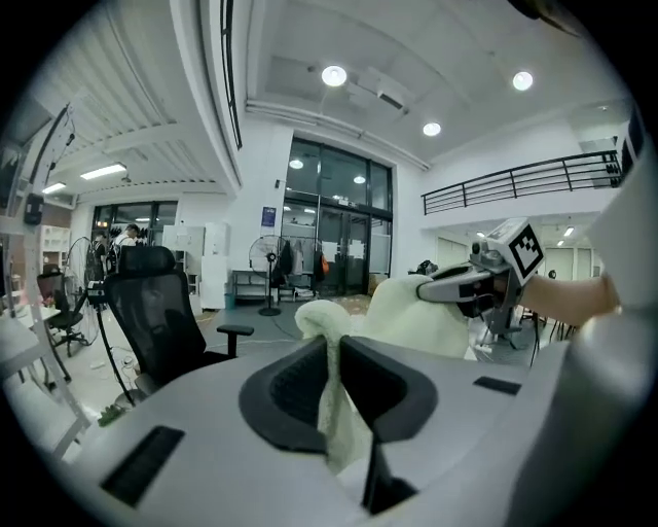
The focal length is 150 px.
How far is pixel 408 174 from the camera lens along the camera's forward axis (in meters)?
4.456

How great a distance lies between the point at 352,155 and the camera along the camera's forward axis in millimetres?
4085

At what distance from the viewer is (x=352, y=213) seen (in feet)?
13.586

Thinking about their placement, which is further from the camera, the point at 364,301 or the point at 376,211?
the point at 376,211

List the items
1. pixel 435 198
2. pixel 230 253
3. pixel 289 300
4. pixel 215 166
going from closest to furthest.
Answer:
pixel 215 166, pixel 230 253, pixel 289 300, pixel 435 198

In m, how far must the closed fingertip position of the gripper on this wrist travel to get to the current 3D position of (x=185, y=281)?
1.110

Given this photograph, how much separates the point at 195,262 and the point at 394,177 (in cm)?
568.9

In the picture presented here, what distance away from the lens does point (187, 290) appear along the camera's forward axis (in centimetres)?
75.6

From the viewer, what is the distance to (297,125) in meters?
3.148

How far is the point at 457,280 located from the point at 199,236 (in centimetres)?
338.7

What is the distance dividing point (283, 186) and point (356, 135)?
8.460 ft

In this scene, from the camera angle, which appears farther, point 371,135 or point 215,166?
point 371,135

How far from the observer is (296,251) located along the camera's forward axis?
3333 mm

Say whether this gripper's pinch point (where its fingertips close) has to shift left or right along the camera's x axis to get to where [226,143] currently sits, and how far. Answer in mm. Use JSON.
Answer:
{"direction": "left", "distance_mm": 1375}

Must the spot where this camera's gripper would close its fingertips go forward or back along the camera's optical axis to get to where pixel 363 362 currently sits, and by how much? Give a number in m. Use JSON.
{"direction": "back", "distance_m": 0.030}

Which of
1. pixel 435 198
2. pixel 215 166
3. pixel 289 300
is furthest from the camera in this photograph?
pixel 435 198

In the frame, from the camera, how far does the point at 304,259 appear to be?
3621 mm

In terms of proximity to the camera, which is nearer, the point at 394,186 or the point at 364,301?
the point at 364,301

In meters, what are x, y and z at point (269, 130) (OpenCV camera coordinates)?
(-1.432, -3.199, 2.926)

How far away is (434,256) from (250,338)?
5862 millimetres

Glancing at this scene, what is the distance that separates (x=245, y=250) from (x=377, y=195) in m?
3.982

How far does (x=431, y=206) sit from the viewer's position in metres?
4.262

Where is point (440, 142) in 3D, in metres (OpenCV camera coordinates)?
(3.236, -3.478, 3.218)

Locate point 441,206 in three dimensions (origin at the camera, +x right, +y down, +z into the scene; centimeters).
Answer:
(339.9, -168.9, 391.6)

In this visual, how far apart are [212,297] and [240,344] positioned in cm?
136.3

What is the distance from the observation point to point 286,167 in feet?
10.403

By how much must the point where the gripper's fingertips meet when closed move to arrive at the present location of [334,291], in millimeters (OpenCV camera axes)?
(140, 732, 3922)
